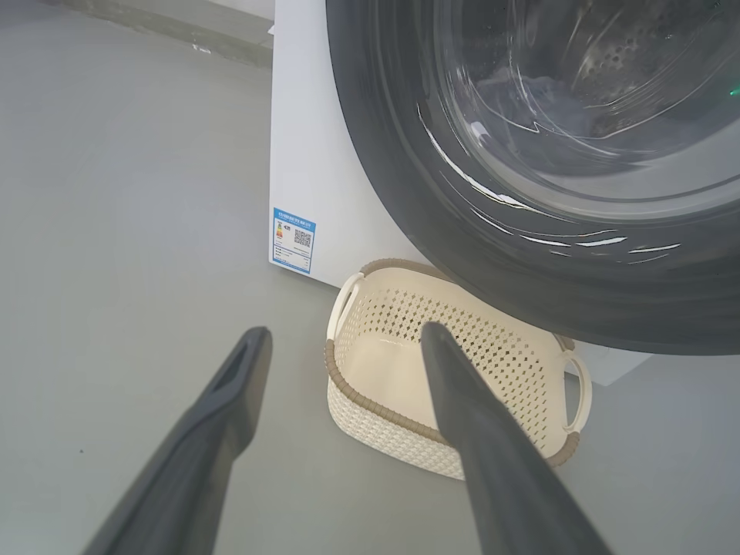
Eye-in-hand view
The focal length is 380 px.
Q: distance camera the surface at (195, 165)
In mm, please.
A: 715
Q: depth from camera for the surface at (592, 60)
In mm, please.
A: 319
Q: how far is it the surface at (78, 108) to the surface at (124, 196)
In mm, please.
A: 331
